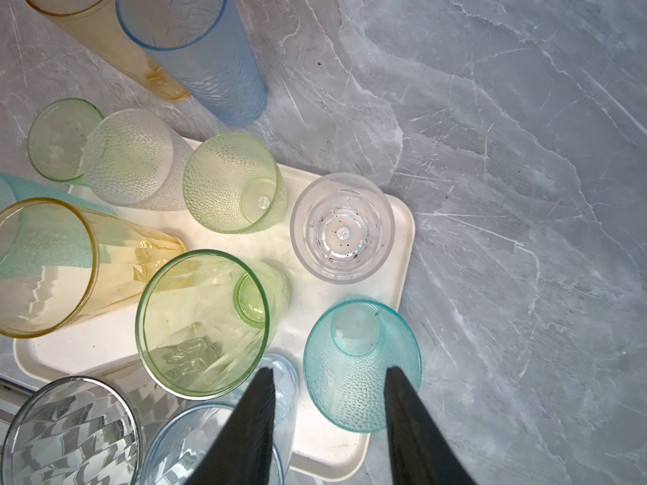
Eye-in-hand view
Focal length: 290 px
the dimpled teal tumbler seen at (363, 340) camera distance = 20.1 cm.
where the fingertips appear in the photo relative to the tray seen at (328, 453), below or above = Above.
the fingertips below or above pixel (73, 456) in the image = Above.
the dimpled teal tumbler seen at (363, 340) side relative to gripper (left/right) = Right.
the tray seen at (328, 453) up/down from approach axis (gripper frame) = Down 24.5 cm.
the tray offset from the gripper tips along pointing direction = 10.1 cm.
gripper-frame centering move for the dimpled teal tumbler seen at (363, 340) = Right 2.2 cm; down 7.5 cm.
